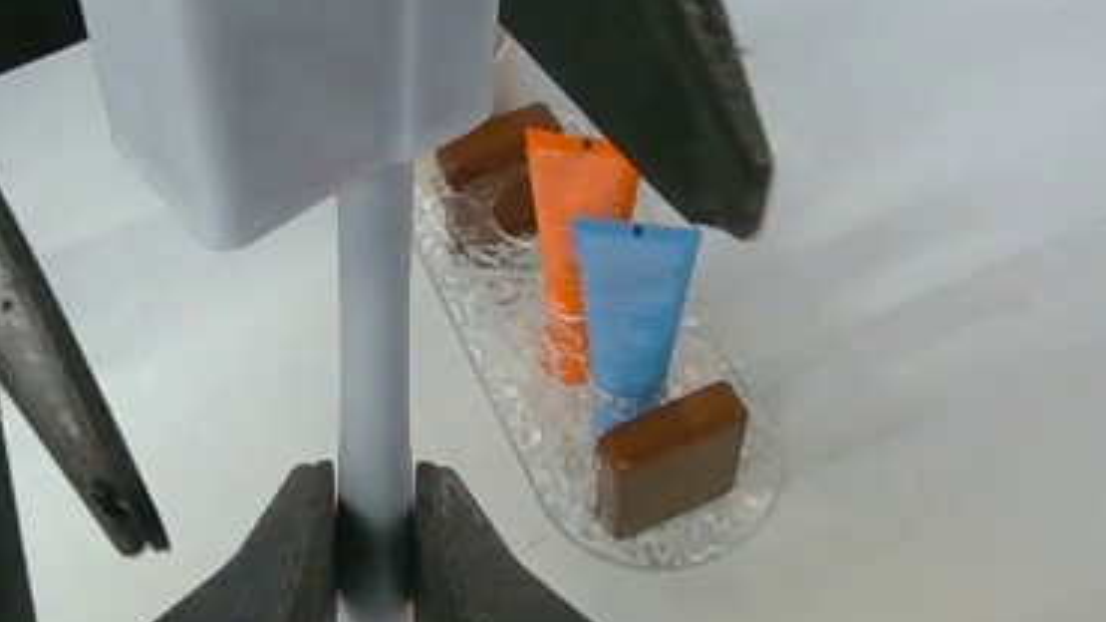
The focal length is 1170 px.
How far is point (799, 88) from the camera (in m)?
0.639
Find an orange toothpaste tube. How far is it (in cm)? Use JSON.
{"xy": [584, 177], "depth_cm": 44.6}
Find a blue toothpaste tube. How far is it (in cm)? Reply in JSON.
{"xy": [635, 267], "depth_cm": 42.4}
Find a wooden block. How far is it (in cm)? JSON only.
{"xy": [668, 462], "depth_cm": 46.9}
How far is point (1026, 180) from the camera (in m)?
0.585
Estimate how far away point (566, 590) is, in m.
0.522
